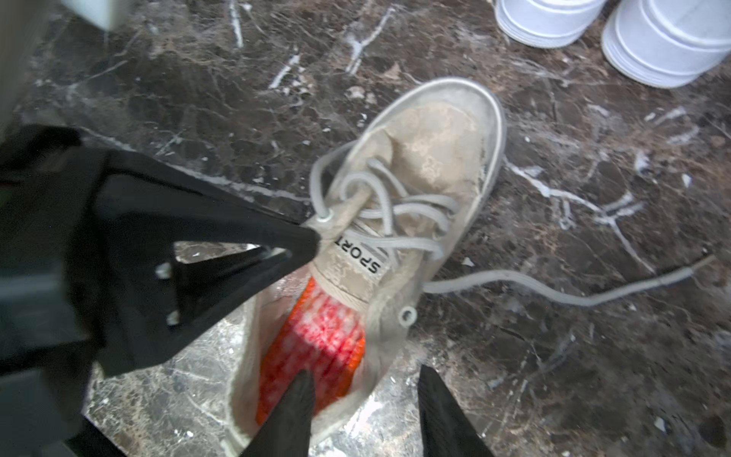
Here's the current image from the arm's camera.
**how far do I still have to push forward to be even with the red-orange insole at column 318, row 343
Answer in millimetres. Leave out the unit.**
46

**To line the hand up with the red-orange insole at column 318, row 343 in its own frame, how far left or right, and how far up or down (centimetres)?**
left: 2.7 / down: 3.4

